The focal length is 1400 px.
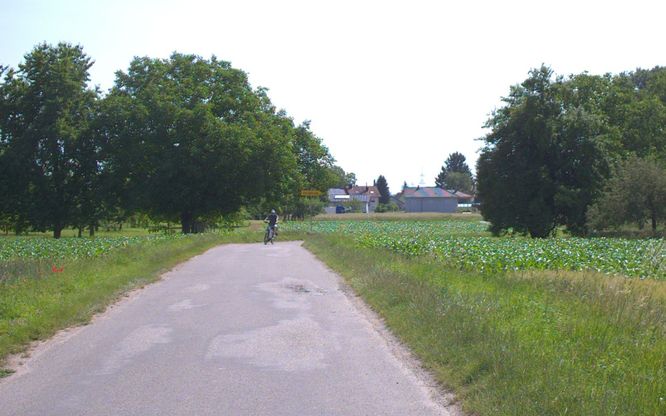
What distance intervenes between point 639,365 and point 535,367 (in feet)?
2.52

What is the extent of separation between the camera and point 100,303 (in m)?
19.9

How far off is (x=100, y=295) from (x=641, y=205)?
183ft

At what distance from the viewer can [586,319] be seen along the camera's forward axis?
1417 centimetres

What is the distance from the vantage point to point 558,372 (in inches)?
383

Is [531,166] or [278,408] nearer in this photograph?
[278,408]

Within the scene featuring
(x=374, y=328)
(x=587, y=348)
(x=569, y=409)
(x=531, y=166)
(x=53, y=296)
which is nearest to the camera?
(x=569, y=409)

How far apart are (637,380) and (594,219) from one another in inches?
2787

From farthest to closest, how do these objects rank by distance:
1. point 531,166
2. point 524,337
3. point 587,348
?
point 531,166 → point 524,337 → point 587,348

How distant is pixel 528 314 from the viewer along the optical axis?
1480cm

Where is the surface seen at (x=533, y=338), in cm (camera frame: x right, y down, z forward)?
(177, 114, 1238)

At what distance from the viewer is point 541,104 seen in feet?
260

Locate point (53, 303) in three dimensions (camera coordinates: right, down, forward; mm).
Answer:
(-3839, 1306, 19259)

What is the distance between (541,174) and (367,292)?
55882 millimetres

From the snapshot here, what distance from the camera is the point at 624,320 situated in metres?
13.4

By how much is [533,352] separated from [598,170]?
68.8m

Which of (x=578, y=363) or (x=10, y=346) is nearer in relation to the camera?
(x=578, y=363)

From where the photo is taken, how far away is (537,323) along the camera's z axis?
13.4 m

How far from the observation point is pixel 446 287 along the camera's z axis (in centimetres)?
1821

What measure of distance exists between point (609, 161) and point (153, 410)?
70784 mm

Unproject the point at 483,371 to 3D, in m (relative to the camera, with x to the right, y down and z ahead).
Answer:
(1.19, 1.29, 11.10)

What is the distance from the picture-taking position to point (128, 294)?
74.8 ft

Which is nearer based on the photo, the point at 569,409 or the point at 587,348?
the point at 569,409
